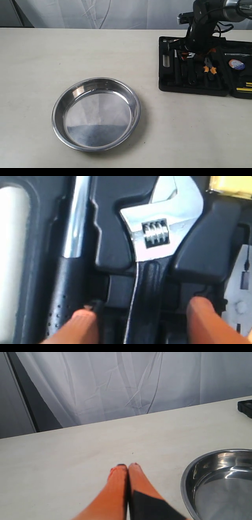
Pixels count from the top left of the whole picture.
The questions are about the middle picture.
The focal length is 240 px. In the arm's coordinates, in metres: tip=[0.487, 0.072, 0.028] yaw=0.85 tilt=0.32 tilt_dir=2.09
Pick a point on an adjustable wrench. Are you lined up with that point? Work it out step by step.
Adjustable wrench: at (161, 227)
Going straight down, the gripper lands at: (147, 315)
Gap right in the picture: about 0.006 m
Gap up in the picture: about 0.044 m
Picture right, in the arm's axes = (cos(yaw), sin(yaw)) = (cos(0.85), sin(0.85)) = (0.660, 0.751)
Picture up, in the arm's axes = (-sin(yaw), cos(yaw)) = (-0.751, 0.660)
Move = gap right * picture right + gap up * picture up = 0.006 * (0.660, 0.751) + 0.044 * (-0.751, 0.660) = (-0.029, 0.034) m
New position = tip + move = (0.487, 0.072) + (-0.029, 0.034) = (0.458, 0.106) m
Length of the move = sqrt((-0.029)^2 + 0.034^2) = 0.045 m
Lined up (within 0.02 m)? 0.045 >= 0.02, so no
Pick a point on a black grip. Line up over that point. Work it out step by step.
Black grip: at (65, 285)
Going straight down, the gripper lands at: (147, 315)
Gap right in the picture: about -0.038 m
Gap up in the picture: about 0.016 m
Picture right, in the arm's axes = (cos(yaw), sin(yaw)) = (cos(0.85), sin(0.85)) = (0.660, 0.751)
Picture up, in the arm's axes = (-sin(yaw), cos(yaw)) = (-0.751, 0.660)
Move = gap right * picture right + gap up * picture up = -0.038 * (0.660, 0.751) + 0.016 * (-0.751, 0.660) = (-0.037, -0.018) m
New position = tip + move = (0.487, 0.072) + (-0.037, -0.018) = (0.450, 0.054) m
Length of the move = sqrt((-0.037)^2 + (-0.018)^2) = 0.041 m
Lined up already (within 0.02 m)? 0.041 >= 0.02, so no
